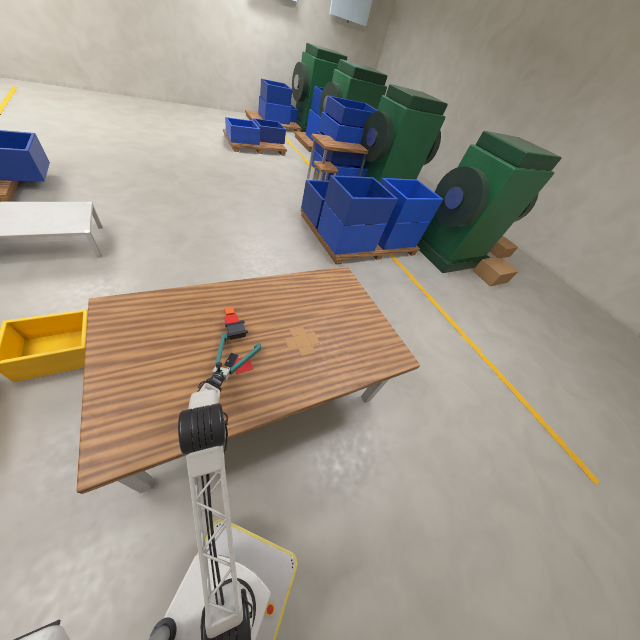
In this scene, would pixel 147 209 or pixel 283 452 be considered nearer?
pixel 283 452

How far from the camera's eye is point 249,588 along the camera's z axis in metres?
1.103

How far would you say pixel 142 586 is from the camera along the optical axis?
142.9 centimetres

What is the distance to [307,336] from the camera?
178.8 centimetres

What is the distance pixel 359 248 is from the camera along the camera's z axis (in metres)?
3.746

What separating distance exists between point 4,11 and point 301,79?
18.318 ft

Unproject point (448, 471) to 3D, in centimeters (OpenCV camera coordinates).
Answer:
(107.3, 126.5, 219.5)

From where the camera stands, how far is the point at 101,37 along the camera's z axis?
214.39 inches

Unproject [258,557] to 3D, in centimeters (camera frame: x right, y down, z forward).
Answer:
(-32.7, 126.3, 139.8)

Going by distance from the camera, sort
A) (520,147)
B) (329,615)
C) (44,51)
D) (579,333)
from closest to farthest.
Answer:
(329,615) < (520,147) < (579,333) < (44,51)

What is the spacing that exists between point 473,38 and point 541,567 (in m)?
8.684

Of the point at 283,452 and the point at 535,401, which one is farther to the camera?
the point at 535,401

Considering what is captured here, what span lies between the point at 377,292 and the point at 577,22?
18.295 feet

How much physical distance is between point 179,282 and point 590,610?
428.5cm

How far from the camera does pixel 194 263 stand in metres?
3.111

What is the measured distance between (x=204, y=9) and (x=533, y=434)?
9686mm

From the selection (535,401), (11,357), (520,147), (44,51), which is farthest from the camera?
(44,51)

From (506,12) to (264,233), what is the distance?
20.987ft

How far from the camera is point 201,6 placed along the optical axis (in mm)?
5685

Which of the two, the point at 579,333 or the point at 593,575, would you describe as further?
the point at 579,333

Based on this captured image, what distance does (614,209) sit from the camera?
4.247 m

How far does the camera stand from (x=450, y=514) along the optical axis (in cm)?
199.0

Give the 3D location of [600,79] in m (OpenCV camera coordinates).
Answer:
(4.391, -3.765, 4.116)
